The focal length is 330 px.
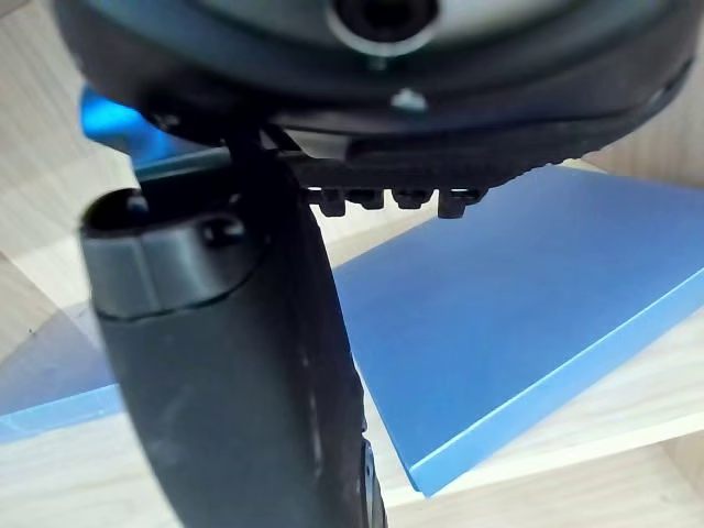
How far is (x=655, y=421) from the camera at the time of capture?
18.0cm

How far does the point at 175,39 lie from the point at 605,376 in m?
0.254

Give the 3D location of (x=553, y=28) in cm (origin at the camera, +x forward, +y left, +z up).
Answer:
(3.8, -2.3, 2.8)

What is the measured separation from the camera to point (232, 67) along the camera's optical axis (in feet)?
0.140

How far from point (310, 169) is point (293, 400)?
0.142 ft

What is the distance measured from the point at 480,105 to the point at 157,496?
1.094ft

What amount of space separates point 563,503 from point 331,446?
583 millimetres

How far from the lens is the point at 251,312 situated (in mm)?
47

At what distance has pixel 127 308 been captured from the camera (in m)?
0.044

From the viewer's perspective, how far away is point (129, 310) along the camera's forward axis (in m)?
0.044

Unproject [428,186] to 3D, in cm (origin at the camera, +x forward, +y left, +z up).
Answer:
(7.5, -1.6, 1.9)

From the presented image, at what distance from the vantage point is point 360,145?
0.057 meters

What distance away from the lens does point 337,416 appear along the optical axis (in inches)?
2.59

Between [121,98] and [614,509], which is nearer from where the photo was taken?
[121,98]

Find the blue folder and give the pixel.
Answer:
[528,296]

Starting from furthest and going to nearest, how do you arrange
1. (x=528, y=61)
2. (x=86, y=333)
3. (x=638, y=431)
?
(x=86, y=333)
(x=638, y=431)
(x=528, y=61)

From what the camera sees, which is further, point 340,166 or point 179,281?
point 340,166

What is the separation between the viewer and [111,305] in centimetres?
4.5
